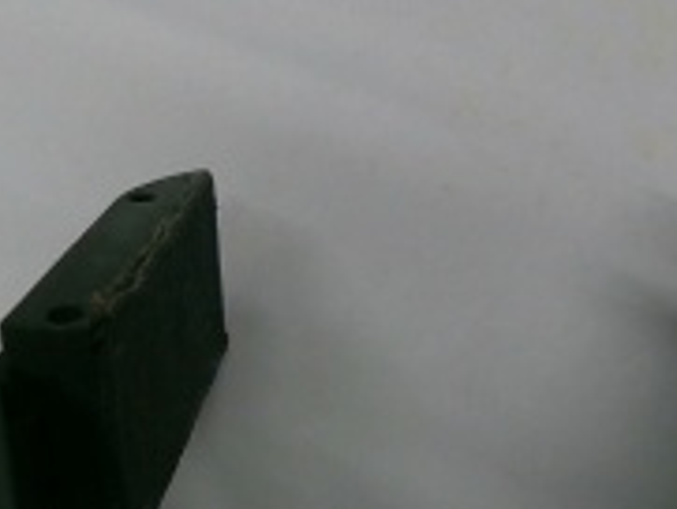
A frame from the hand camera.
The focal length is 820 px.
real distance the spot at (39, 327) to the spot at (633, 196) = 0.083 m
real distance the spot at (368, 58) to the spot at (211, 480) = 0.066 m
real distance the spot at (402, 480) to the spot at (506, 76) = 0.063 m
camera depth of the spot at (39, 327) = 0.063 m
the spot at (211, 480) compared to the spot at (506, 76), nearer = the spot at (211, 480)
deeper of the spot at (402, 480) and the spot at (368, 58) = the spot at (368, 58)
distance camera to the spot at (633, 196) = 0.114 m
